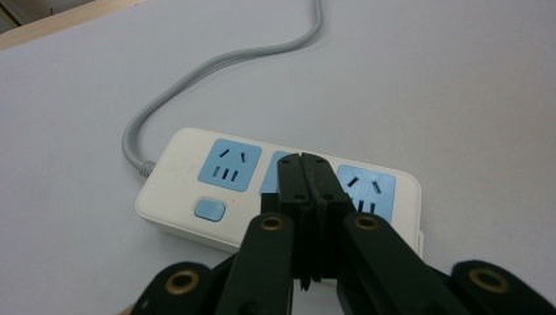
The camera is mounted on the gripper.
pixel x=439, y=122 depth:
0.223 m
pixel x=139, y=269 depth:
0.183 m
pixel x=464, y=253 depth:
0.171 m
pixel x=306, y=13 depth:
0.314 m
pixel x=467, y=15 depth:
0.291 m
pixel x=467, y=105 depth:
0.229 m
